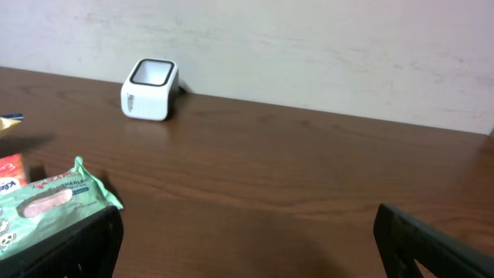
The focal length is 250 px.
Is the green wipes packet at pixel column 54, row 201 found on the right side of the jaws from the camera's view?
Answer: No.
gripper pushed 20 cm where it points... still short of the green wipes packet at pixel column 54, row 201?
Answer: No.
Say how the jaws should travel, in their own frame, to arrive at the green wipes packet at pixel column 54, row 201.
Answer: 19.3 cm to the left; 9.2 cm down; 12.8 cm forward.
